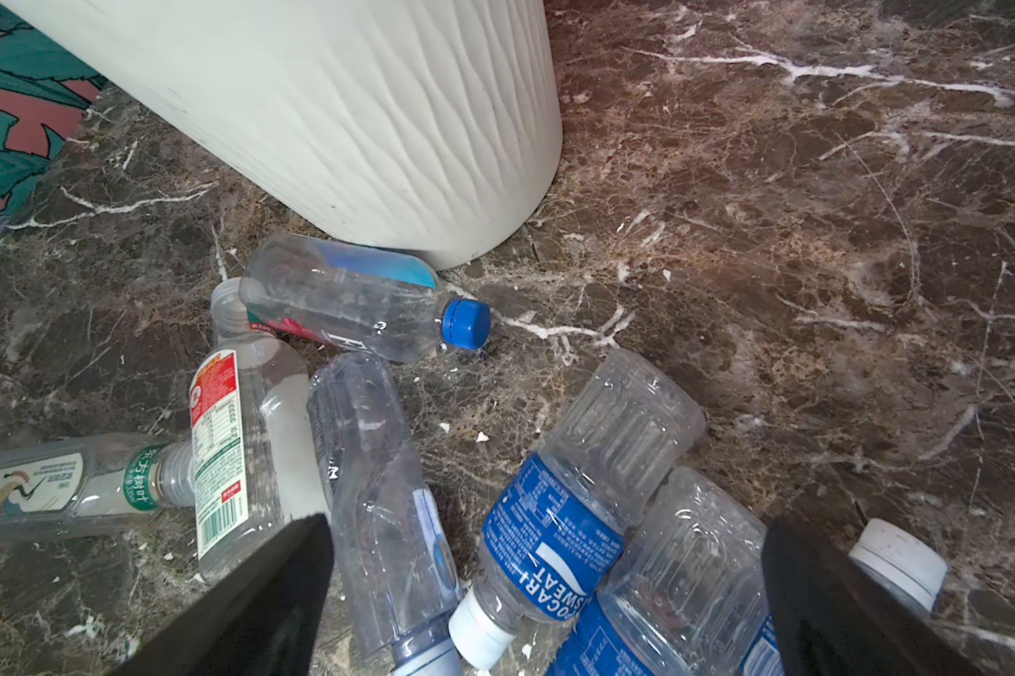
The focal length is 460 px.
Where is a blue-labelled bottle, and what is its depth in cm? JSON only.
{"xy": [559, 519], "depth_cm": 21.6}
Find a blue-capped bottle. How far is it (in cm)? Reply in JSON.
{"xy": [352, 297], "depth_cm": 30.0}
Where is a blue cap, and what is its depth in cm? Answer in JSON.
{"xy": [465, 328], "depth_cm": 29.1}
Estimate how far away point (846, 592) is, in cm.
6.9
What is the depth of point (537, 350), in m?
0.319
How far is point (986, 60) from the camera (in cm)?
32.6
